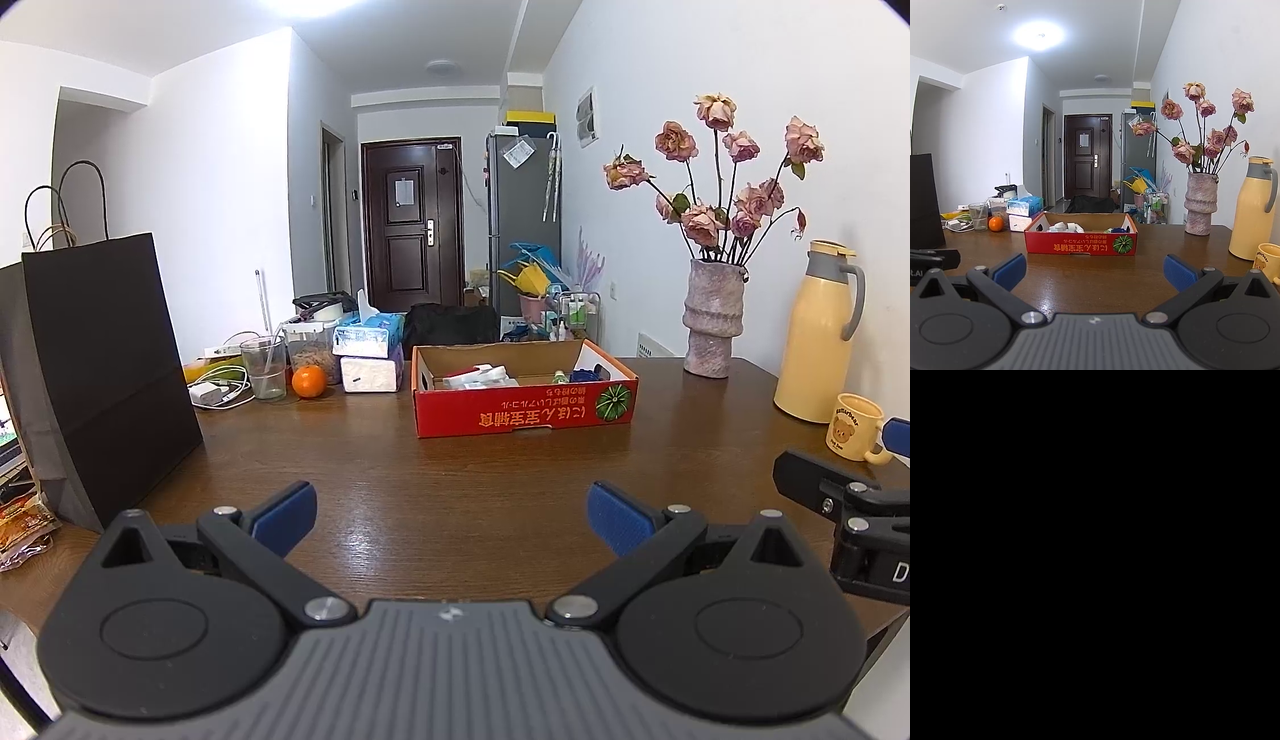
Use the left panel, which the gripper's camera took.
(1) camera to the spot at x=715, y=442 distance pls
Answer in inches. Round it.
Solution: 21
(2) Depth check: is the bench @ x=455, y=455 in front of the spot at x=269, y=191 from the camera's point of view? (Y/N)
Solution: Y
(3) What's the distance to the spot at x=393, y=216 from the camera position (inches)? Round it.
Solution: 184
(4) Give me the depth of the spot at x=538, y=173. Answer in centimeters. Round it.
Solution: 296
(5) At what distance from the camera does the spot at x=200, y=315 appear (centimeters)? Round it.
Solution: 286
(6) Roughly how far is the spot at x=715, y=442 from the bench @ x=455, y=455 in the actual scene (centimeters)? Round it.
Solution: 38
